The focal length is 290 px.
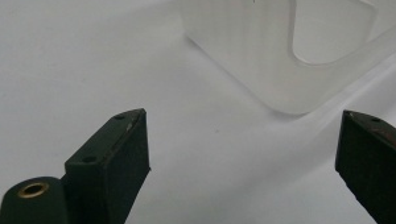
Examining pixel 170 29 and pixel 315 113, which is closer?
pixel 315 113

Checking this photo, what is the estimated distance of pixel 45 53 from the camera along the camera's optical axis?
231mm

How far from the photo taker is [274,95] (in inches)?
6.87

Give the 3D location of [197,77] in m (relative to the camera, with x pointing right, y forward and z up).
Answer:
(0.000, 0.211, 0.026)

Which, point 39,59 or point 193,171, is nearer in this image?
point 193,171

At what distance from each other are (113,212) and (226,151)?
104 mm

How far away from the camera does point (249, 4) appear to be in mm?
144

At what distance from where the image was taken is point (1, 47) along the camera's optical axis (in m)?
0.236

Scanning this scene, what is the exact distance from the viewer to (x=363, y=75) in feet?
0.678

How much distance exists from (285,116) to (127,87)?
111 mm

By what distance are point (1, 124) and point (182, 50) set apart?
0.132 meters

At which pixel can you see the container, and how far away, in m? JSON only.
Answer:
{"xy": [305, 26], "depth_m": 0.241}

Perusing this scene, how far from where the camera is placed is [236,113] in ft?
0.615

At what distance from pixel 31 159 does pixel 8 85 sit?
2.84 inches

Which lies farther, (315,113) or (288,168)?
(315,113)

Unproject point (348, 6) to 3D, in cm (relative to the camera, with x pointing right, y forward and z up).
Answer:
(13.2, 24.1, 9.2)

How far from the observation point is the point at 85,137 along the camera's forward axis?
0.179 m

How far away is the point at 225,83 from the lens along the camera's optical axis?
0.206 m
